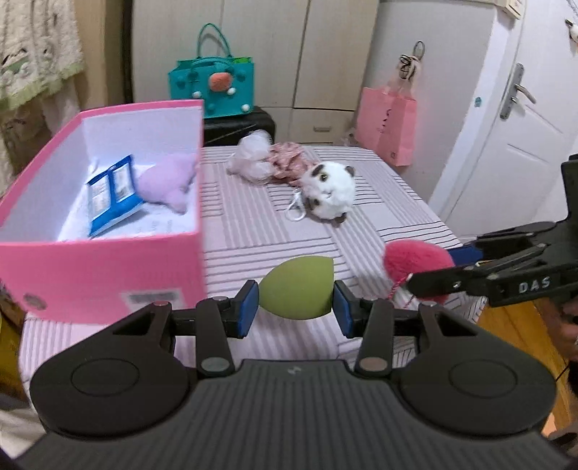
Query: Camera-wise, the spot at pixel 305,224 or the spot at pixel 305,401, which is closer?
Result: the spot at pixel 305,401
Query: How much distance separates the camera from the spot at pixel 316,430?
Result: 1.5 inches
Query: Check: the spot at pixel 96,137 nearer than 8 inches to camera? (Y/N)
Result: N
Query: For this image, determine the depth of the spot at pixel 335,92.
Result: 46.2 inches
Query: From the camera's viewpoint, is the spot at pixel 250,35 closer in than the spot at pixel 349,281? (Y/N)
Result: N
